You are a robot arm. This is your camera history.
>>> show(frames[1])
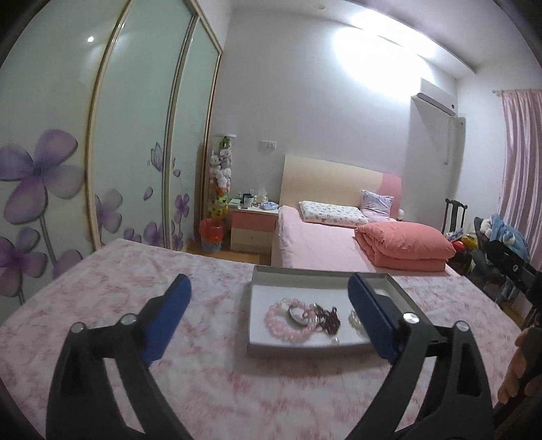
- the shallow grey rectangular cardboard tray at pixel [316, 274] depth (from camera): 0.43 meters
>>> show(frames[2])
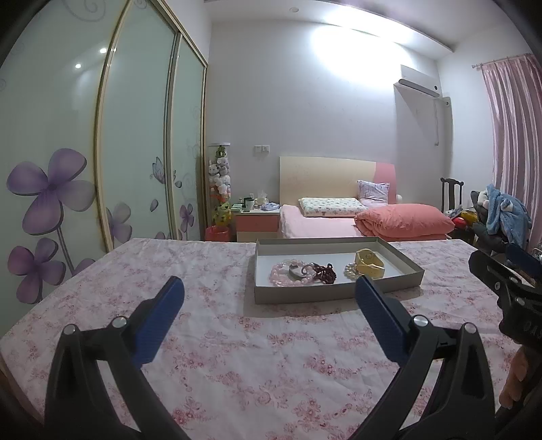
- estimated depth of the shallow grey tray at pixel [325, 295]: 0.31 meters
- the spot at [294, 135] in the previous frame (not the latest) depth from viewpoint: 2.13 meters
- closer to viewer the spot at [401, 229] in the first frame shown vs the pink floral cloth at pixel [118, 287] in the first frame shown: the pink floral cloth at pixel [118, 287] in the first frame shown
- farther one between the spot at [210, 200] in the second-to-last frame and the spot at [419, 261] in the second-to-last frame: the spot at [210, 200] in the second-to-last frame
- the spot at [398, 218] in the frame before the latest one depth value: 2.23 meters
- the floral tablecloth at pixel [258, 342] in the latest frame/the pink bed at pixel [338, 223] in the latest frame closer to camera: the floral tablecloth
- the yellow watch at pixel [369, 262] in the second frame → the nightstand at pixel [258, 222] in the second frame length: 1.75 meters
